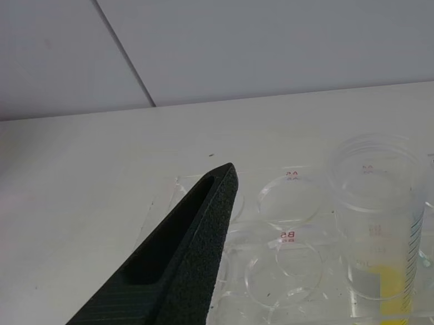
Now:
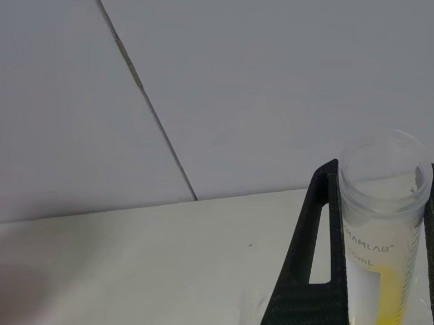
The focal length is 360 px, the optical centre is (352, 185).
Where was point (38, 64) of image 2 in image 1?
out of view
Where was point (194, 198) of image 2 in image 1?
[151, 104]
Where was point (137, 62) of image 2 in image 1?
out of view
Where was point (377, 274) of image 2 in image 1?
moved
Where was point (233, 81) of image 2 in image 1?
out of view
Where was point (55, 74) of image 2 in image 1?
out of view
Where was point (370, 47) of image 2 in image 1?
out of view
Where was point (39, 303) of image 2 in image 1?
out of view
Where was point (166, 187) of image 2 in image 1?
[118, 87]
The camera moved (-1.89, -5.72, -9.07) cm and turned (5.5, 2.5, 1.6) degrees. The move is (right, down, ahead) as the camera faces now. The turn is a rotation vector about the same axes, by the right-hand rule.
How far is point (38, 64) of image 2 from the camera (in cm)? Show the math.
Same point in image 1: out of view, so can't triangulate
Depth: about 31.5 cm
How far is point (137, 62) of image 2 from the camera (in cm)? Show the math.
Same point in image 1: out of view, so can't triangulate
Depth: about 32.4 cm
